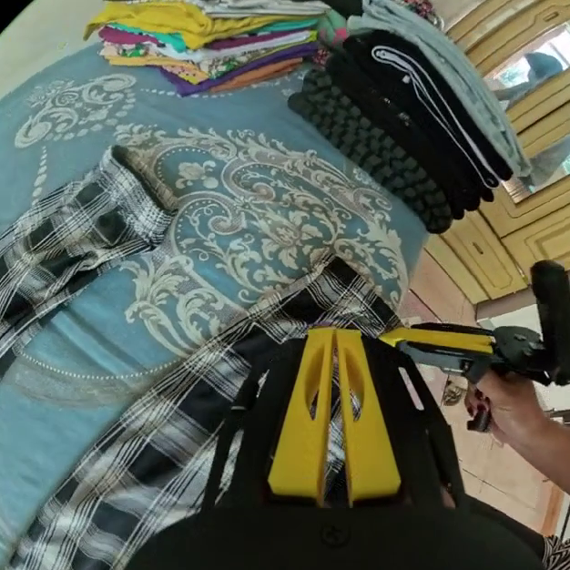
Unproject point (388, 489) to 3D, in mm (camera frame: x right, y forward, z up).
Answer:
(25, 48, -52)

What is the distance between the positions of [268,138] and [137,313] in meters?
0.399

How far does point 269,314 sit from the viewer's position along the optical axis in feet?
1.091

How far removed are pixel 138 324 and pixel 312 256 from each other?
26.3 centimetres

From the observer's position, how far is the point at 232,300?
1.094 feet

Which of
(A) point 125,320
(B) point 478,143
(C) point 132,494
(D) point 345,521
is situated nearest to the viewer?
(D) point 345,521

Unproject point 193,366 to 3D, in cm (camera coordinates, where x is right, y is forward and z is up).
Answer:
(-10.9, 28.2, -8.9)

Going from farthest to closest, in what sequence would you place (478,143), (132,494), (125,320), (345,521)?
(478,143) > (125,320) > (132,494) > (345,521)

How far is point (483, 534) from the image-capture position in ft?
0.084

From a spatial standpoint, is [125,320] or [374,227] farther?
[374,227]

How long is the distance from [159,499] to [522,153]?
855 mm

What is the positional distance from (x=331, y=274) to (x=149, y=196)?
26.7cm

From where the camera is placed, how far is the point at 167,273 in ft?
1.054

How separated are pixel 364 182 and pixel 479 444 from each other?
183.0 centimetres

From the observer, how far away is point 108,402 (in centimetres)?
23.8

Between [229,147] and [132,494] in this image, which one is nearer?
[132,494]

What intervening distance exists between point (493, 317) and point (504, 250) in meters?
0.550

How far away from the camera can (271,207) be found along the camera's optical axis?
409 mm

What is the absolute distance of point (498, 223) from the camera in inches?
44.74

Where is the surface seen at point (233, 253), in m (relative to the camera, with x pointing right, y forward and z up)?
(-0.072, 0.362, 0.045)

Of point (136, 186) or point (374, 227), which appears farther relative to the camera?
point (374, 227)

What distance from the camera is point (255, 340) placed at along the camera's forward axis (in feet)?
1.024

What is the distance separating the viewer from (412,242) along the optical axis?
0.504 metres
